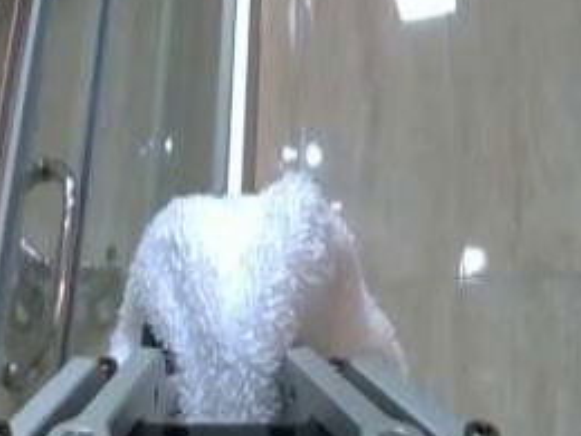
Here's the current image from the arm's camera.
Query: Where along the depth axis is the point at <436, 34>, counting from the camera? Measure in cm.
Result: 106.9 centimetres.
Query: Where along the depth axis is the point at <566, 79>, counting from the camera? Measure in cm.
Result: 100.6 centimetres.
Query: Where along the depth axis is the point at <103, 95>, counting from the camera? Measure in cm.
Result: 70.3 centimetres.
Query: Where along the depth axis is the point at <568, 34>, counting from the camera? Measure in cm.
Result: 102.2 centimetres.
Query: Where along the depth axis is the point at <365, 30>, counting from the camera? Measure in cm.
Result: 109.8 centimetres.
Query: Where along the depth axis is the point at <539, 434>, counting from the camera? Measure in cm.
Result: 90.7 centimetres.
